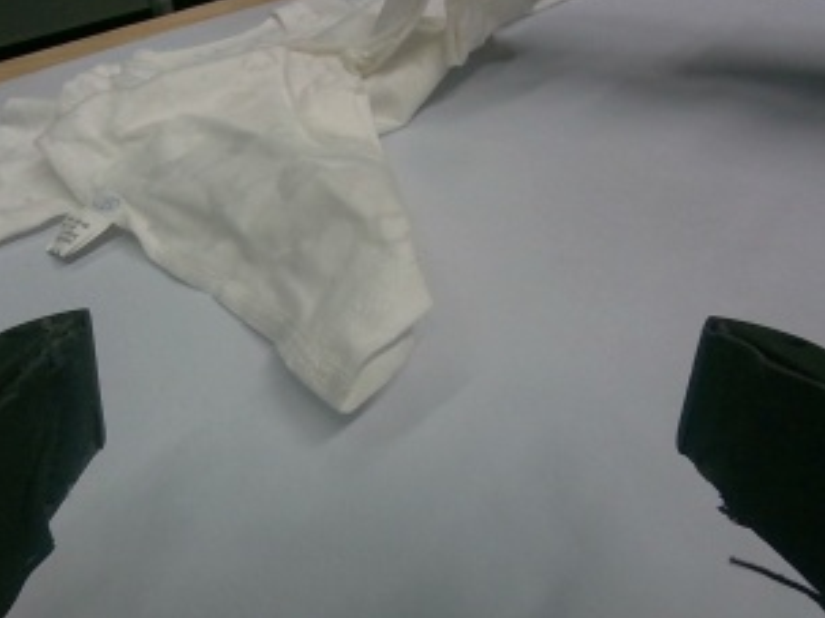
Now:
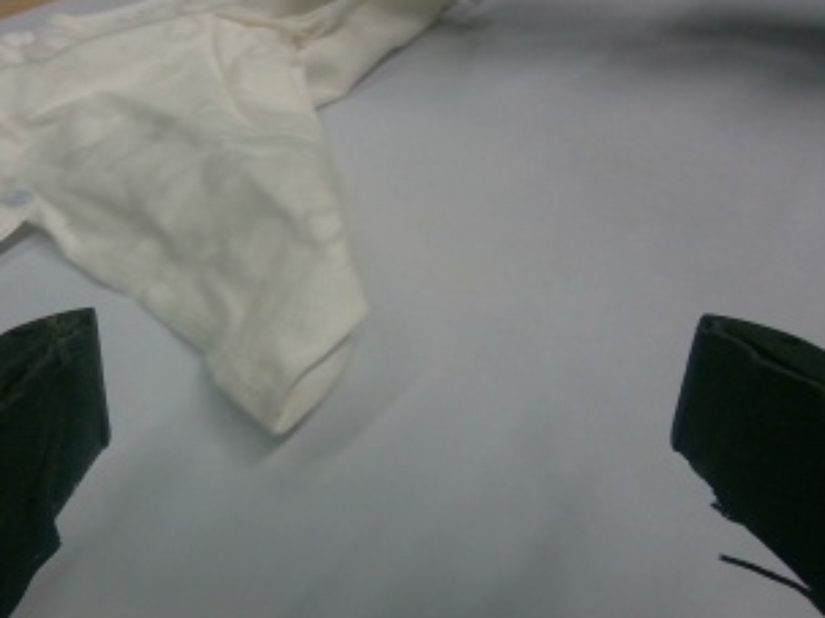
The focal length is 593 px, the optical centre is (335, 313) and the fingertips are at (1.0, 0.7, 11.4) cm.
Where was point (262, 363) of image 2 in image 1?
[332, 348]
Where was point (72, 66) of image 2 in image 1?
[157, 92]
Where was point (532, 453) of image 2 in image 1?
[566, 449]
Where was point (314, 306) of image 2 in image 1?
[382, 298]
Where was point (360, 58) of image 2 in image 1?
[418, 89]
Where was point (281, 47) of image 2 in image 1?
[347, 76]
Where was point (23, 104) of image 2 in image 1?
[114, 123]
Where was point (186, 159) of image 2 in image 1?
[263, 169]
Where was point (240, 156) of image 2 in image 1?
[314, 166]
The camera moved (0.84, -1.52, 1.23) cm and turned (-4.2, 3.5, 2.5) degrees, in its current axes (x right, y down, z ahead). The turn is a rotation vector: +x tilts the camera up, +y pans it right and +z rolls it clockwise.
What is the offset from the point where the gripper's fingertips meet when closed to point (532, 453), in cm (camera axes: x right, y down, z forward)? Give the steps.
Match in image 1: (566, 449)
Lens distortion: small
Without the rotation = (566, 449) rotated by (4.2, -3.5, -2.5) degrees = (527, 392)
Shift in y = 392 − 453 = -61 px
Pixels from centre = 392 − 313 = 79 px
Depth = (focal length × move down − pixels from centre × move ahead) ÷ shift = (593 × (-1.52) − 79 × 1.23) ÷ (-61) = (-901.36 − 97.17) ÷ (-61) = -998.53 ÷ (-61) = 16.4 cm
Right of the camera = (x − centre x) × depth ÷ focal length = (532 − 335) × 16.4 ÷ 593 = 5.4 cm
Down from the camera = (y − centre y) × depth ÷ focal length = (453 − 313) × 16.4 ÷ 593 = 3.9 cm
From the fingertips = (right, down, depth) − fingertips = (5.4, 3.9, 16.4) − (1.0, 0.7, 11.4) = (4.4, 3.2, 5.0) cm
Between the fingers? no
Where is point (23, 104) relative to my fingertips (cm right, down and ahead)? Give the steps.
Match in image 1: (114, 123)
Lens distortion: small
Without the rotation = (114, 123) rotated by (4.2, -3.5, -2.5) degrees = (56, 79)
Shift in x = 56 − 23 = 33 px
Pixels from centre = 56 − 335 = -279 px
Depth = (focal length × move right − pixels from centre × move ahead) ÷ shift = (593 × 0.84 − (-279) × 1.23) ÷ 33 = (498.12 − (-343.17)) ÷ 33 = 841.29 ÷ 33 = 25.5 cm
Right of the camera ≈ -13.6 cm
Down from the camera ≈ -9.1 cm
From the fingertips = (right, down, depth) − fingertips = (-13.6, -9.1, 25.5) − (1.0, 0.7, 11.4) = (-14.6, -9.8, 14.1) cm
Between the fingers? no
